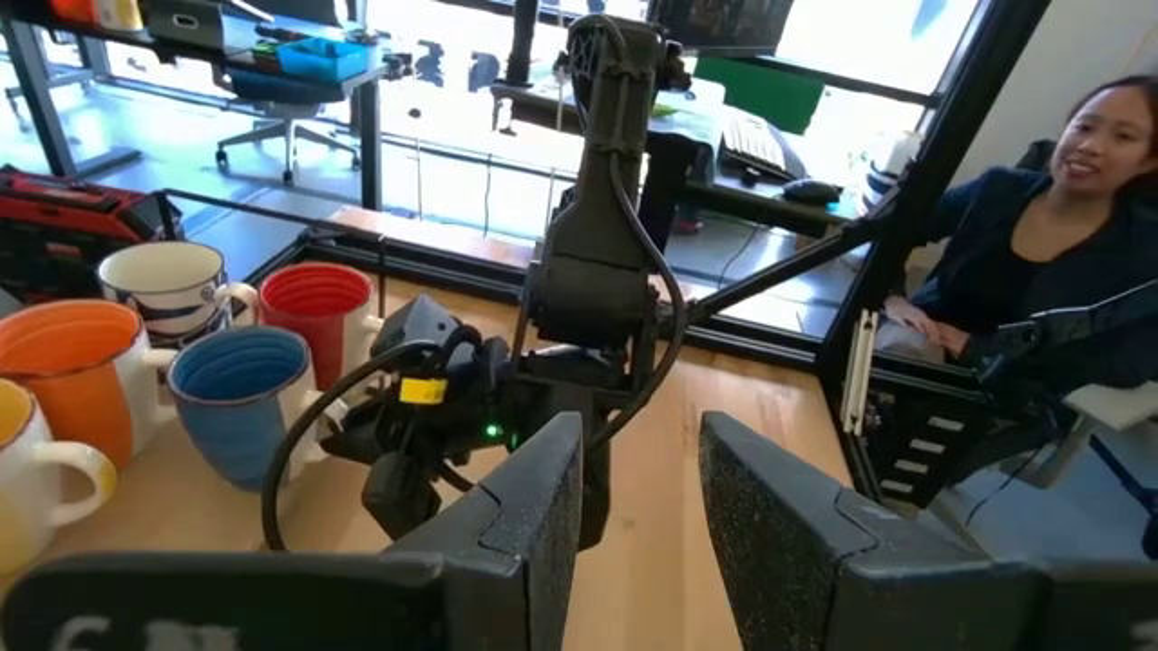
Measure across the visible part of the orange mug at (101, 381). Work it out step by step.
Physical span ≈ 11.3 cm
Endpoints: (32, 308), (150, 432)
Apparent span = √((150 − 32)² + (432 − 308)²) = 171 px
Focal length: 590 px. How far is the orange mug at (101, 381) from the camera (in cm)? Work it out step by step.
Depth = focal length × physical span / apparent span = 590 × 11.3 / 171 = 39.0 cm
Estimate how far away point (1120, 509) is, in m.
2.022
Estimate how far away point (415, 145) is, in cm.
286.5
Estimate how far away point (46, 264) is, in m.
1.709
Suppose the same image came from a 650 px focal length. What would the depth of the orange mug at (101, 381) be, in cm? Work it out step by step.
Depth = focal length × physical span / apparent span = 650 × 11.3 / 171 = 43.0 cm
